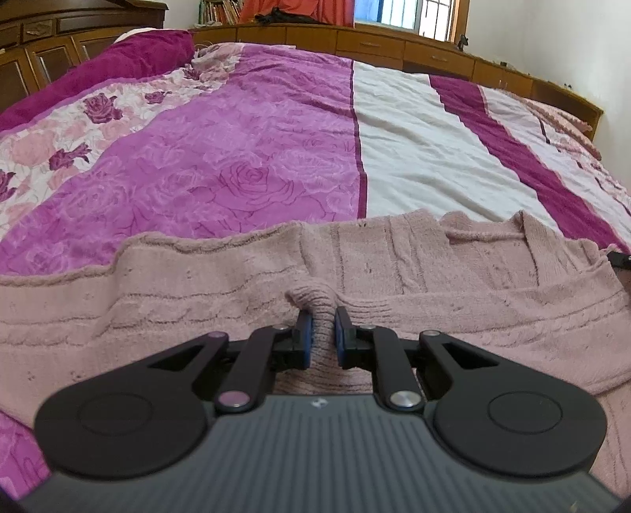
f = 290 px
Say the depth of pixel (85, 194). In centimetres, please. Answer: 27.8 cm
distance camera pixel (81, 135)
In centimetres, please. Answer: 41.6 cm
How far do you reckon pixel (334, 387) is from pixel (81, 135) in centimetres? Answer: 63.3 cm
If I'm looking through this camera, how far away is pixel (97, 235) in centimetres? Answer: 22.2 cm
